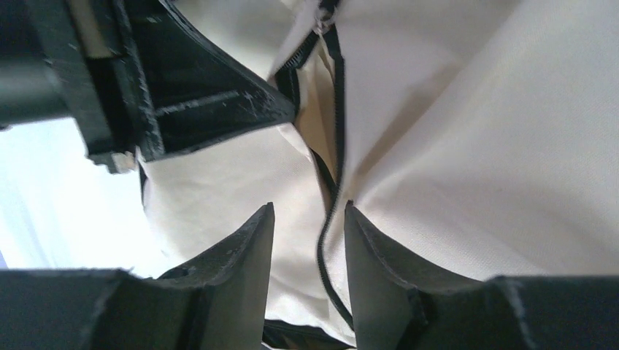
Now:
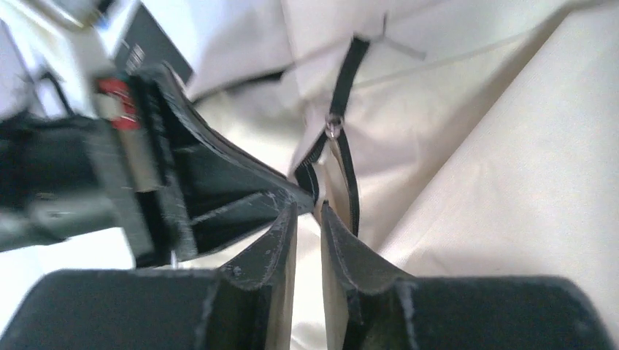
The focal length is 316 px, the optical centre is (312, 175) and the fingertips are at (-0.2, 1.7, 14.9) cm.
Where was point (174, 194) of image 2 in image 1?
[135, 72]
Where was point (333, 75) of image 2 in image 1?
out of view
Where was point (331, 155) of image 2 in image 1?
[319, 61]
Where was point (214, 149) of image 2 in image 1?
[184, 24]
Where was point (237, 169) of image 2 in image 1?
[209, 57]
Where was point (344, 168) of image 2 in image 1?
[336, 74]
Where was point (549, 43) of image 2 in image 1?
out of view
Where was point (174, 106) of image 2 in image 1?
out of view
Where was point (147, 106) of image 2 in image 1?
out of view
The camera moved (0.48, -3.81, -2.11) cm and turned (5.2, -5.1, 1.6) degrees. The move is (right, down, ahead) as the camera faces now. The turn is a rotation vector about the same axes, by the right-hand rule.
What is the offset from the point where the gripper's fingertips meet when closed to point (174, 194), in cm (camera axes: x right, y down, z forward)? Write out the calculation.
Same point in image 1: (135, 72)
Lens distortion: small
Corrected for the turn = (135, 72) rotated by (-5.2, 5.1, -1.6) degrees = (172, 111)
Parallax in y = 111 - 194 = -83 px
Pixels from centre = 111 - 175 = -64 px
Depth = (focal length * move down - pixels from centre * move ahead) / parallax = (316 * (-3.81) - (-64) * (-2.11)) / (-83) = (-1203.96 - 135.04) / (-83) = -1339 / (-83) = 16.1 cm
Right of the camera = (x - centre x) * depth / focal length = (174 - 312) * 16.1 / 316 = -7.0 cm
Down from the camera = (y - centre y) * depth / focal length = (194 - 175) * 16.1 / 316 = 1.0 cm
Offset = (right, down, depth) - fingertips = (-7.0, 1.0, 16.1) - (-0.2, 1.7, 14.9) = (-6.8, -0.7, 1.2) cm
Between the fingers? no
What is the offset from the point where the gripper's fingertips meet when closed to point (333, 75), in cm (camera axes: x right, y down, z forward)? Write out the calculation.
Same point in image 1: out of view, so can't triangulate
Estimated depth ≈ 22.6 cm
Right of the camera = (x - centre x) * depth / focal length = (333 - 312) * 22.6 / 316 = 1.5 cm
Down from the camera = (y - centre y) * depth / focal length = (75 - 175) * 22.6 / 316 = -7.2 cm
Offset = (right, down, depth) - fingertips = (1.5, -7.2, 22.6) - (-0.2, 1.7, 14.9) = (1.7, -8.9, 7.7) cm
Between the fingers? no
